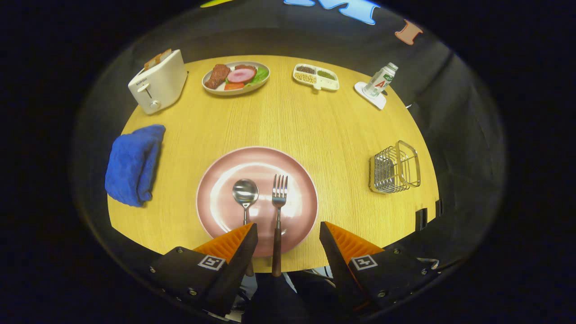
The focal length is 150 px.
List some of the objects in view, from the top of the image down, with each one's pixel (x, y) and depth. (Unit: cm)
- pink ham slice: [240, 75], 30.9 cm
- white divided tray: [318, 83], 39.0 cm
- white coaster: [380, 101], 44.2 cm
- metal wire basket: [395, 168], 31.3 cm
- silver spoon: [245, 191], 22.1 cm
- pink plate: [219, 213], 20.7 cm

